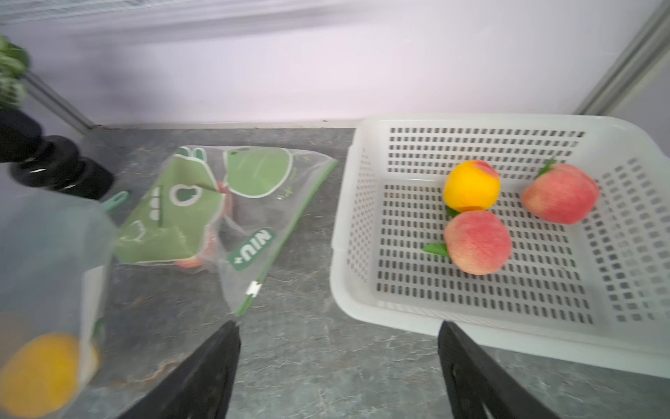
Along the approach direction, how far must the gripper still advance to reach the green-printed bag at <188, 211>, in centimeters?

23.4 cm

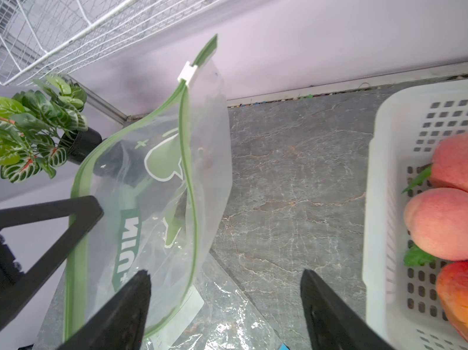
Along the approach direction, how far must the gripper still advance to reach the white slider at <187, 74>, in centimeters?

7.6 cm

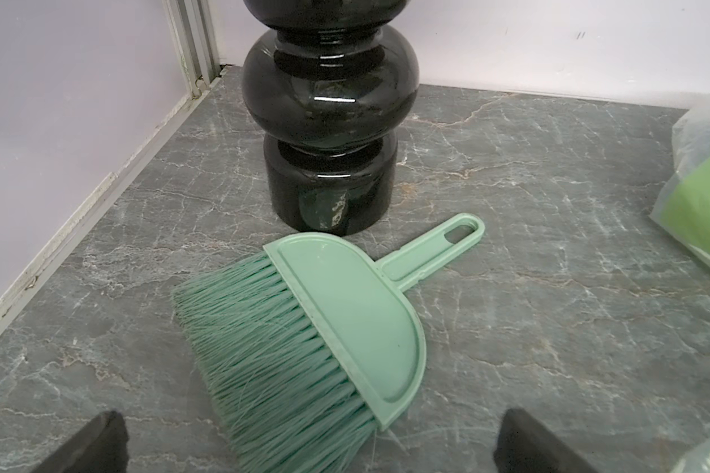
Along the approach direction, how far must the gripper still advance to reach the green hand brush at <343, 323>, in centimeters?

10.3 cm

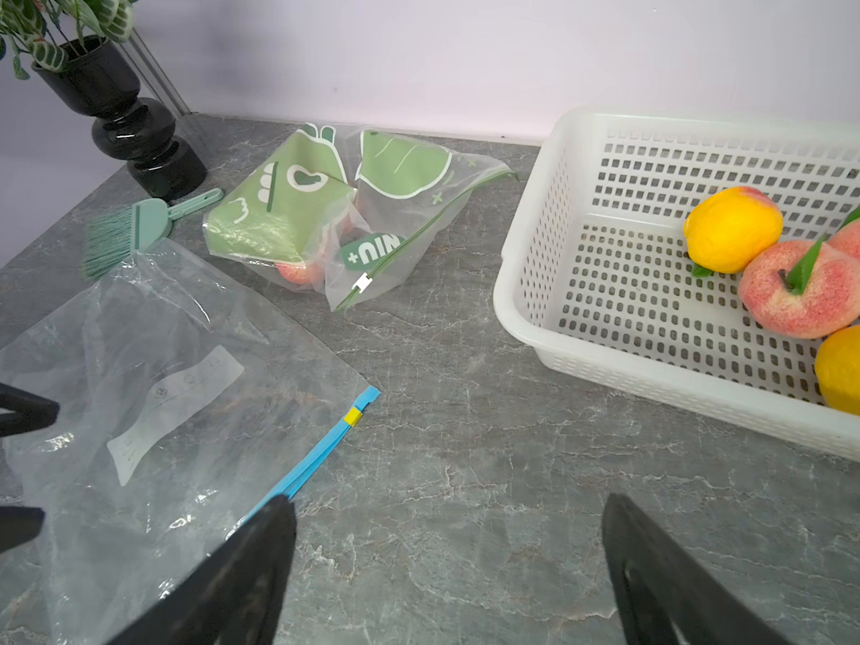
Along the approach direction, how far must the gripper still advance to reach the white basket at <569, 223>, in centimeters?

33.5 cm

